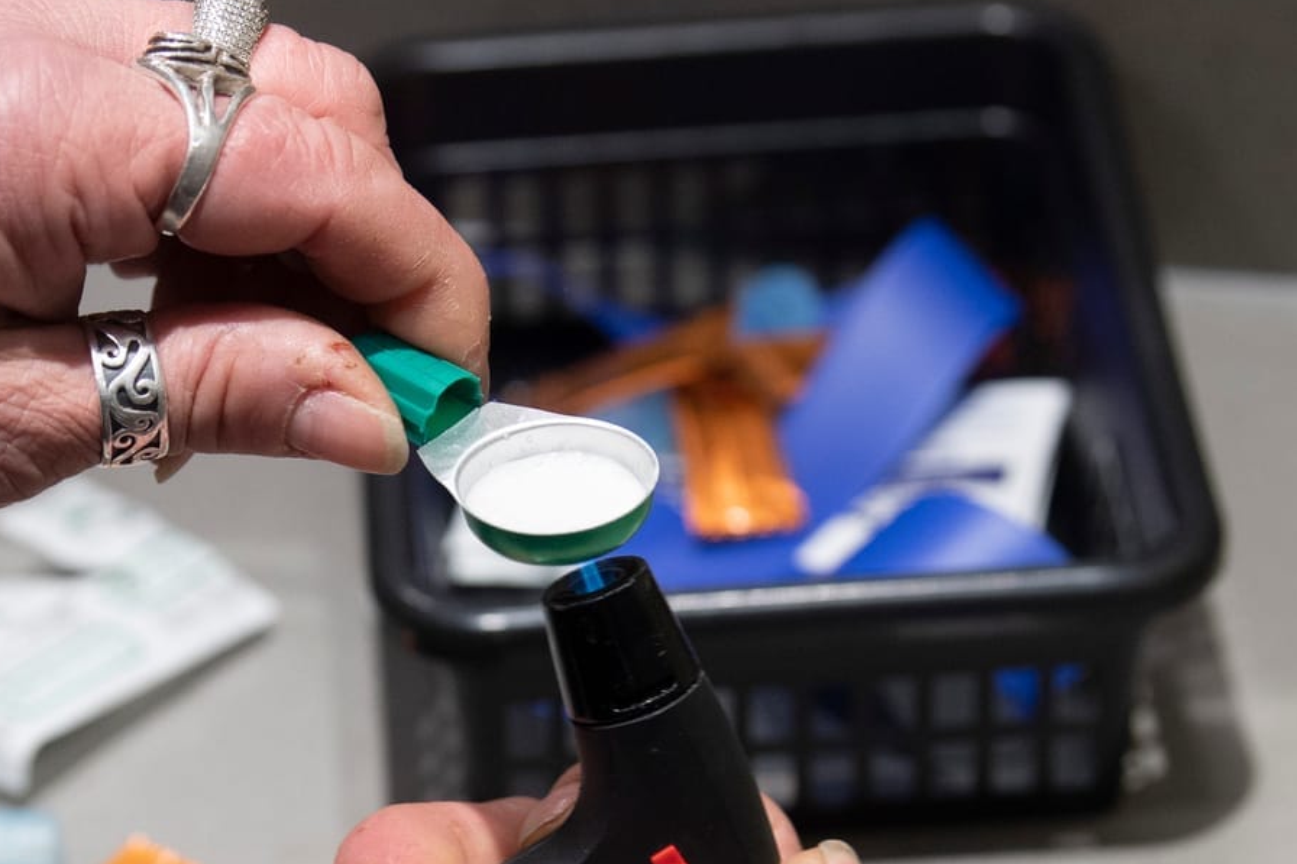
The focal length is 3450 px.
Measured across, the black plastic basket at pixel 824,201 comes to 0.18 m.
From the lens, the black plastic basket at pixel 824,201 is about 0.77 m away.
